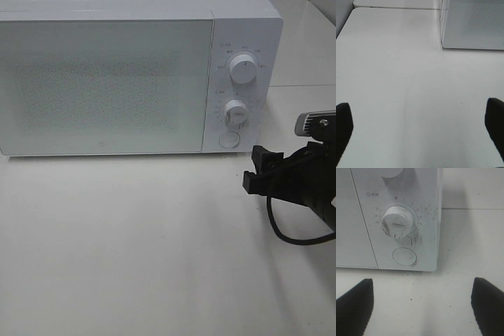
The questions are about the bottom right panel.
Can you tell whether the round button at (404, 256) is broader than 2 in?
Answer:
no
what depth is the round button at (404, 256) at
No need to be exact. Use a full sentence.
Answer:
The distance between the lens and the round button at (404, 256) is 10 in.
